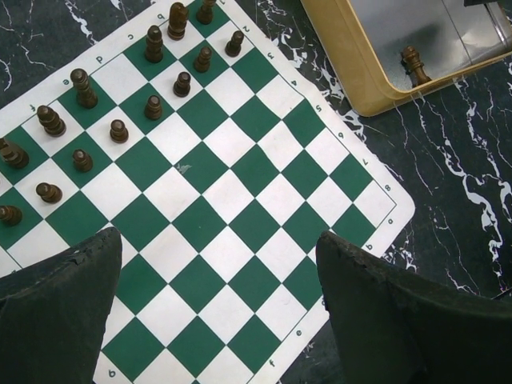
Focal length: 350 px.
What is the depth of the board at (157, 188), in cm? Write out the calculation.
Physical size ≈ 33.4 cm
Edges: (50, 75), (306, 345)
Apparent size = √((306 - 50)² + (345 - 75)²) = 372 px
Depth = focal length · physical size / apparent size = 350 · 33.4 / 372 = 31.4 cm
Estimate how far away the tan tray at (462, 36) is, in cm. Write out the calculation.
Physical size ≈ 19.0 cm
Edges: (328, 58), (503, 58)
Apparent size = 503 - 328 = 175 px
Depth = focal length · physical size / apparent size = 350 · 19.0 / 175 = 38.0 cm
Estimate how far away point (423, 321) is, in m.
0.070
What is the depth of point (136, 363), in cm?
28.2
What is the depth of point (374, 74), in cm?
32.0
